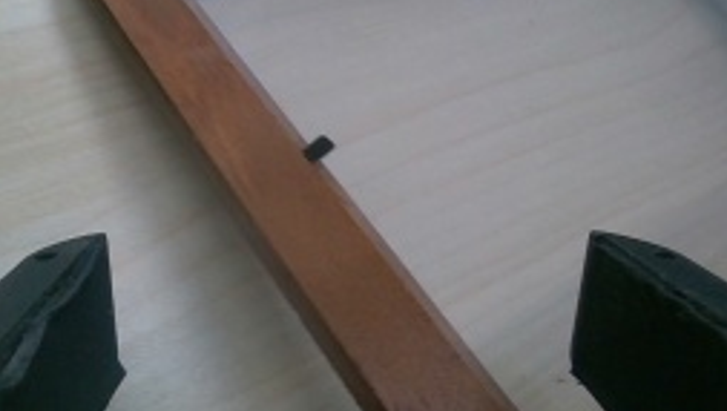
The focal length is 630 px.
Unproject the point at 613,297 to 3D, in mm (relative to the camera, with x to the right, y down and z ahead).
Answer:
(35, 13, 94)

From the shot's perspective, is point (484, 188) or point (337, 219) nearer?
point (337, 219)

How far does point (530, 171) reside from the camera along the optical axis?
0.643 feet

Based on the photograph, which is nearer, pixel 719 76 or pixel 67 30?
pixel 67 30

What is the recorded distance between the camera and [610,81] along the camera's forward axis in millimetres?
233

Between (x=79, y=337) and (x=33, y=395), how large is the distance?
0.014 m

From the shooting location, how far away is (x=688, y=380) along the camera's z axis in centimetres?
8.0

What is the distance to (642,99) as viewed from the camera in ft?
0.770

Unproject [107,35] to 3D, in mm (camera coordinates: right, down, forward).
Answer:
(-68, -45, 161)

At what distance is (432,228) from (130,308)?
0.268 feet

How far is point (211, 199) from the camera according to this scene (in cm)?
14.9

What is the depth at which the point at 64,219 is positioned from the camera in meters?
0.132

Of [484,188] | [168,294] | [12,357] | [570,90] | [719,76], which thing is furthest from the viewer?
[719,76]

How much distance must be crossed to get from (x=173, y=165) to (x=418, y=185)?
6.7 cm

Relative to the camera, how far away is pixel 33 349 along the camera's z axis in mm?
65

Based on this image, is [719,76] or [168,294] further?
[719,76]

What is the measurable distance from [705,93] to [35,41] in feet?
0.762

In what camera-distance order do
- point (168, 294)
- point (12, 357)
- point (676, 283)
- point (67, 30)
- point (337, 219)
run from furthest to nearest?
point (67, 30) → point (168, 294) → point (337, 219) → point (676, 283) → point (12, 357)

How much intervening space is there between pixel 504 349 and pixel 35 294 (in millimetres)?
120

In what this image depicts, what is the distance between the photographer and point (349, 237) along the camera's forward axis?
111 mm

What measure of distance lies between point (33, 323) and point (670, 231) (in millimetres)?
192

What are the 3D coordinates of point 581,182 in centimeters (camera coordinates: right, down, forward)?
(6.6, -0.7, 20.2)

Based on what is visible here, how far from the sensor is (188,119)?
119 millimetres
